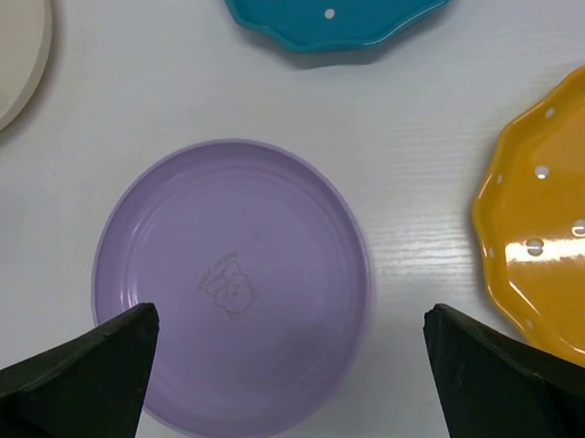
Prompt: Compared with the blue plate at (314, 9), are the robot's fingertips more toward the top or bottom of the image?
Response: bottom

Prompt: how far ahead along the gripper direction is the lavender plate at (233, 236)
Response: 0.133 m

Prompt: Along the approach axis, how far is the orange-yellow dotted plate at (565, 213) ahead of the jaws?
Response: 0.102 m

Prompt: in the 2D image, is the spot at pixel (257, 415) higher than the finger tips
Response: no

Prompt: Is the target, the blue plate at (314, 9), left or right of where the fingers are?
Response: right

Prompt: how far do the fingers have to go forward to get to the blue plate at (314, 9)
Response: 0.245 m

